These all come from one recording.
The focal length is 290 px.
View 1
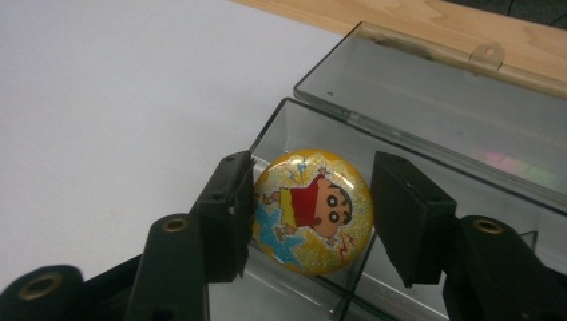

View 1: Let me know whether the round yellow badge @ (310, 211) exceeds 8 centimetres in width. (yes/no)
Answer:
No.
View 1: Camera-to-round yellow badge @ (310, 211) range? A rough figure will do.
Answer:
9 centimetres.
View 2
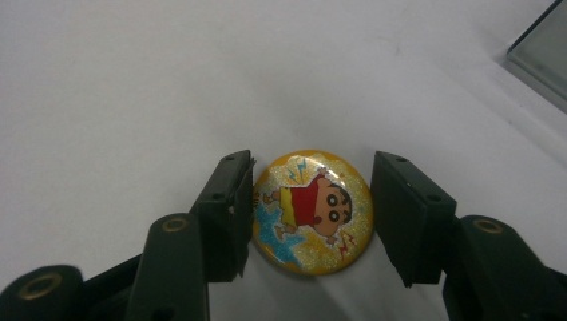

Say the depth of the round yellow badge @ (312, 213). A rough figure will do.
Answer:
9 centimetres.
